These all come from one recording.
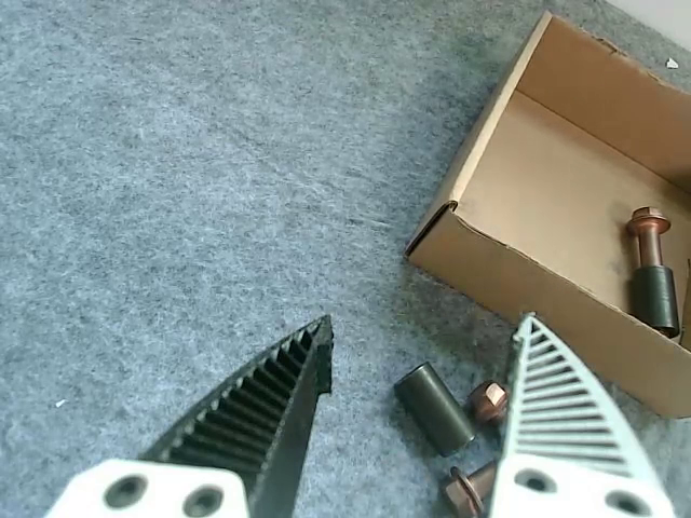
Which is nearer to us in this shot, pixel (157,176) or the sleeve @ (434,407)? The sleeve @ (434,407).
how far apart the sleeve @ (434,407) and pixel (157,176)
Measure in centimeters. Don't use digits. Sixteen centimetres.
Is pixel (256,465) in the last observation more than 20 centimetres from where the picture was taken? No.
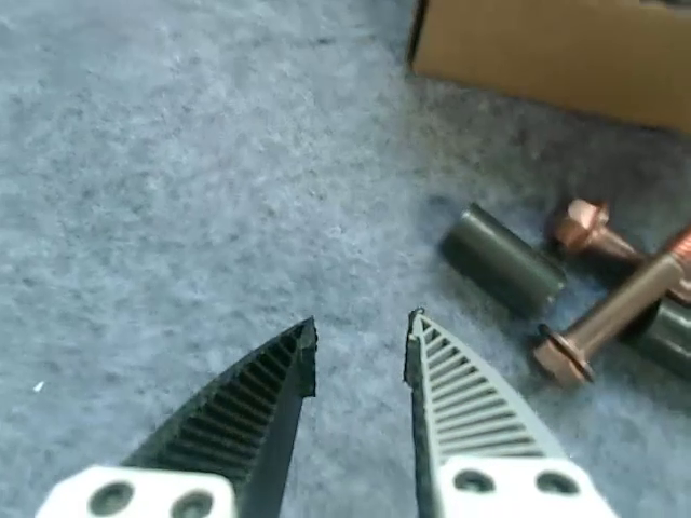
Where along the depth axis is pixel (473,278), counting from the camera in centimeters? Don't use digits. Fifteen centimetres.
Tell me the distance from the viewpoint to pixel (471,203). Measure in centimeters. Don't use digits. Fourteen centimetres.
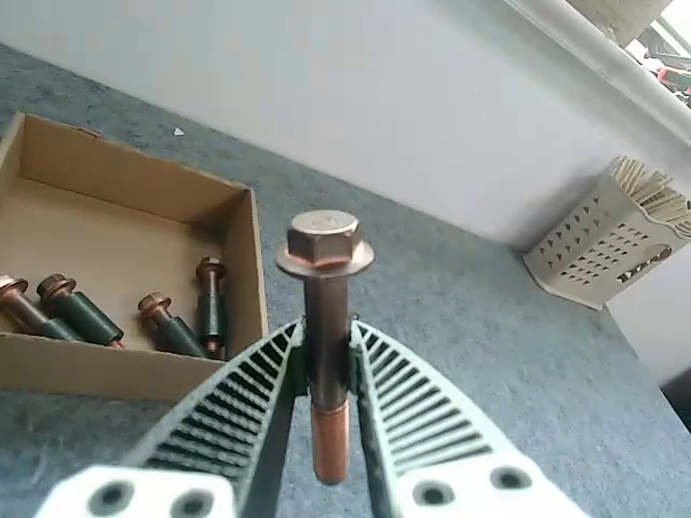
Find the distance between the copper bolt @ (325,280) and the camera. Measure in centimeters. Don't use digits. Ten centimetres.
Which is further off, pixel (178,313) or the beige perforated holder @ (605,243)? The beige perforated holder @ (605,243).
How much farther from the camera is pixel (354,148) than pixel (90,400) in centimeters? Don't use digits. Twenty-eight centimetres.
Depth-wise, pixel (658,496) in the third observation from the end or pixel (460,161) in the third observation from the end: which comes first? Pixel (658,496) in the third observation from the end.
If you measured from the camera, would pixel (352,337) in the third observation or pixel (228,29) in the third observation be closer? Pixel (352,337) in the third observation.
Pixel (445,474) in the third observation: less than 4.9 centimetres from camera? No.
